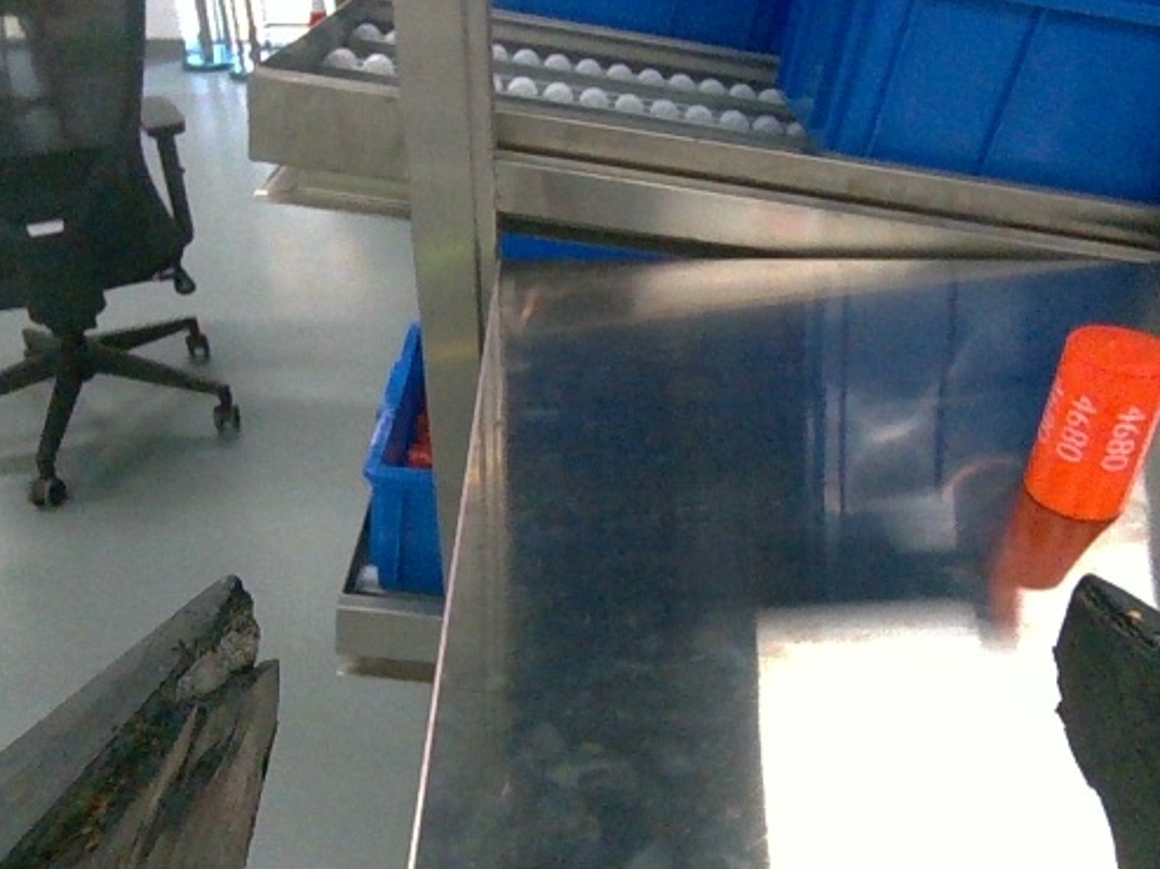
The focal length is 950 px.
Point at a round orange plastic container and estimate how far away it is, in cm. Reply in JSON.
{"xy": [1116, 372], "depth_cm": 41.9}
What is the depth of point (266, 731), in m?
0.101
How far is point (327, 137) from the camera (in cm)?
73.8
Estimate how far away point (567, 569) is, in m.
0.418
